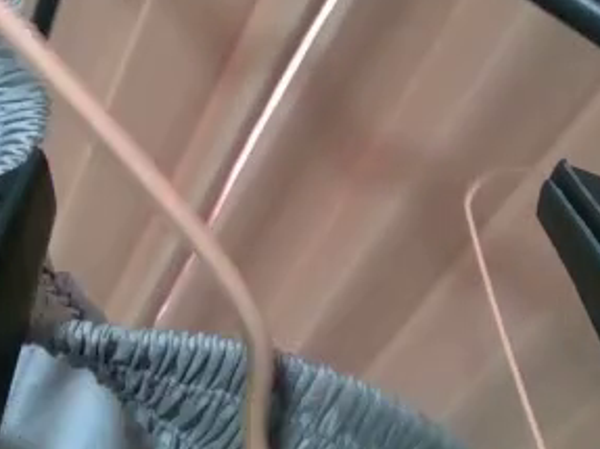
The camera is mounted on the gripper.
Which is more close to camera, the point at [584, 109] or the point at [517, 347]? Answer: The point at [584, 109] sits closer.
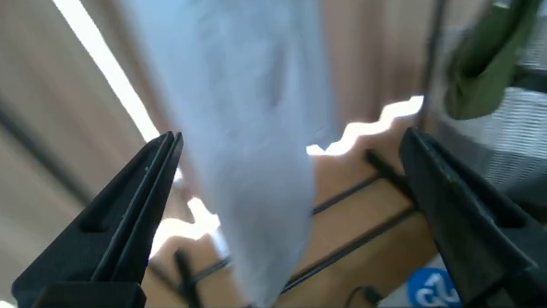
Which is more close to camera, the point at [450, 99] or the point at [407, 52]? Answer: The point at [450, 99] sits closer.
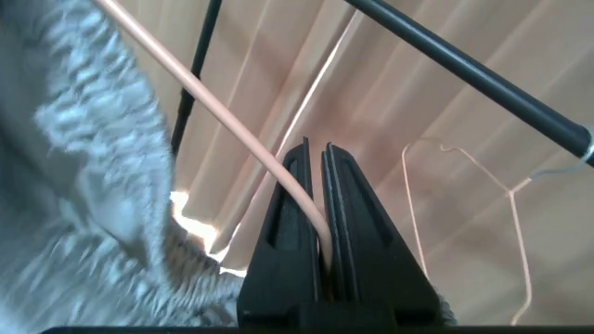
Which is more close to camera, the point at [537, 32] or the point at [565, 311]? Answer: The point at [537, 32] sits closer.
